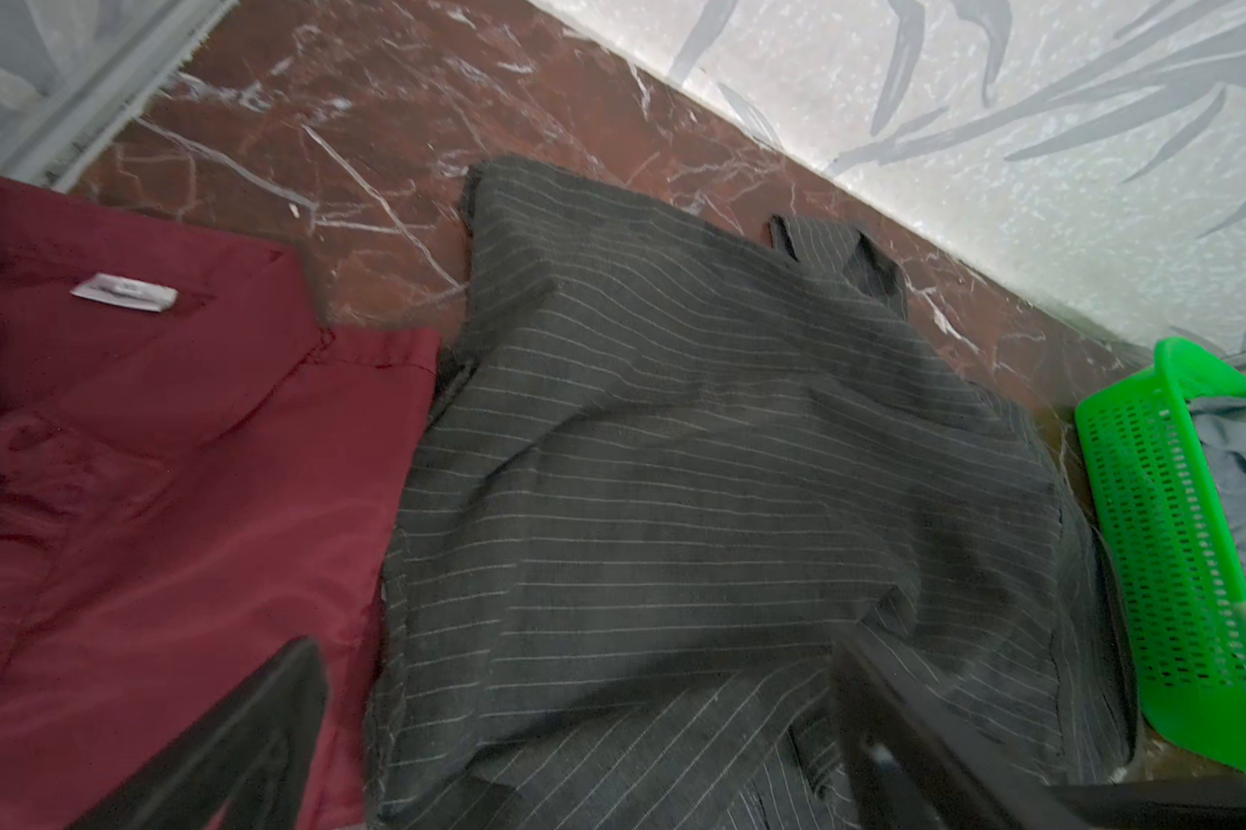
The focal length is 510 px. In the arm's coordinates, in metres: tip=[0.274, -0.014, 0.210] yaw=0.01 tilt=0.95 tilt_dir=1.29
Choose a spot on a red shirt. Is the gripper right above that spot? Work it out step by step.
Red shirt: pixel (87, 513)
Going straight down, the gripper lands at: (433, 648)
Offset right in the image ~ -0.146 m
Offset up in the image ~ 0.049 m
Image right, in the arm's axes = (cos(yaw), sin(yaw)) = (cos(0.01), sin(0.01)) = (1.000, 0.010)
Image up, in the arm's axes = (-sin(yaw), cos(yaw)) = (-0.010, 1.000)
Move = offset right * image right + offset up * image up = -0.146 * (1.000, 0.010) + 0.049 * (-0.010, 1.000) = (-0.146, 0.048) m
Goal = tip + move = (0.274, -0.014) + (-0.146, 0.048) = (0.128, 0.034) m
Distance to move = sqrt((-0.146)**2 + 0.048**2) = 0.154 m
Lined up (within 0.02 m)? 0.154 >= 0.02, so no
